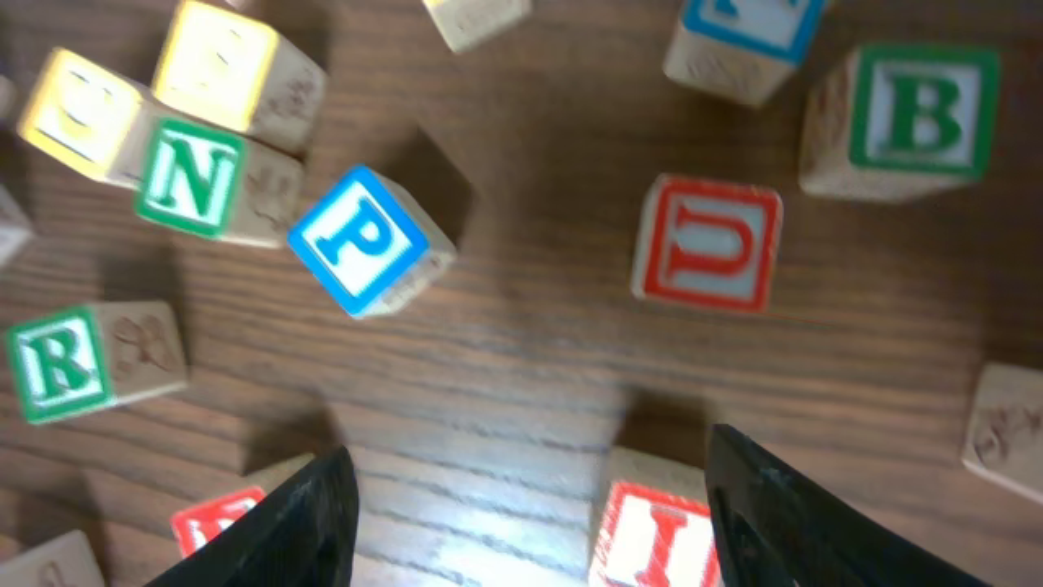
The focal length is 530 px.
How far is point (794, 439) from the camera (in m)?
0.154
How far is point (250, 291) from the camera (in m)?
0.177
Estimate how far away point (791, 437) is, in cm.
15.4
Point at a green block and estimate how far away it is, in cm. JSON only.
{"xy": [56, 351], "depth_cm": 15.2}
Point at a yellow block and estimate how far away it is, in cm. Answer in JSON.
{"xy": [219, 49], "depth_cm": 14.5}
